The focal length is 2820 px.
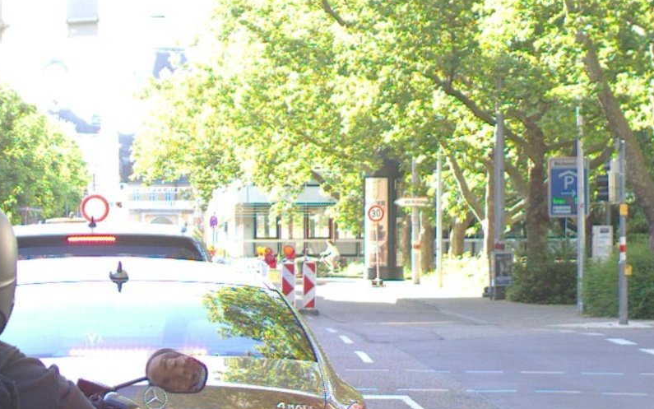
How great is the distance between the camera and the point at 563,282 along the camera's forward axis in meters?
71.4

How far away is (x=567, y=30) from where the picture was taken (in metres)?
56.5

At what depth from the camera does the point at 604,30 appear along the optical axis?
55.9 metres

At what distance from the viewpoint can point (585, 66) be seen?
5616 centimetres

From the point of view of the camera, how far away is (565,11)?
57.1 meters

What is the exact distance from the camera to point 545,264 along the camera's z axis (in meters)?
71.9
